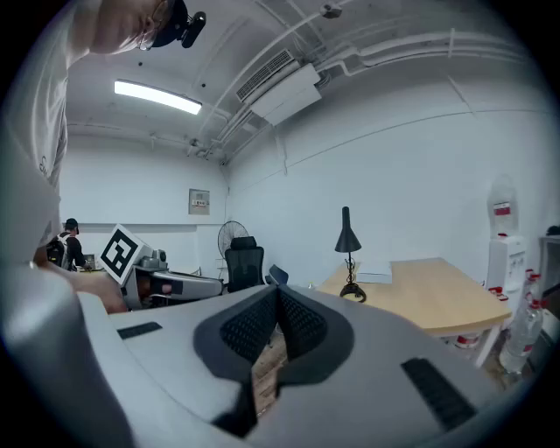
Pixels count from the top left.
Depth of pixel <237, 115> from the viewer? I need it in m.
~1.82 meters.
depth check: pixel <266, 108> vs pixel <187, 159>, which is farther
Pixel <187, 159>.
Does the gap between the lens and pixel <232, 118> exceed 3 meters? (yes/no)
No.
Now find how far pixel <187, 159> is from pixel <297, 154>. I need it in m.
~2.47 meters.
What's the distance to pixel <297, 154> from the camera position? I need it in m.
~1.82 meters.
